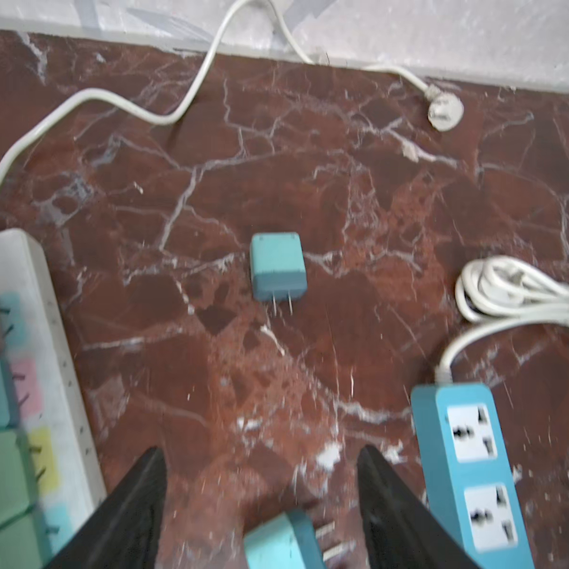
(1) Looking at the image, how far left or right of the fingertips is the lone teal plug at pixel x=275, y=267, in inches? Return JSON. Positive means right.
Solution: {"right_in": 0.4}
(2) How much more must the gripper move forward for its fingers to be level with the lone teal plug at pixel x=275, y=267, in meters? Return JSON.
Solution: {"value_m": 0.167}
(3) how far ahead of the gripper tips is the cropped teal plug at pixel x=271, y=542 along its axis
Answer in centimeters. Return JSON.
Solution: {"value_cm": 4.7}
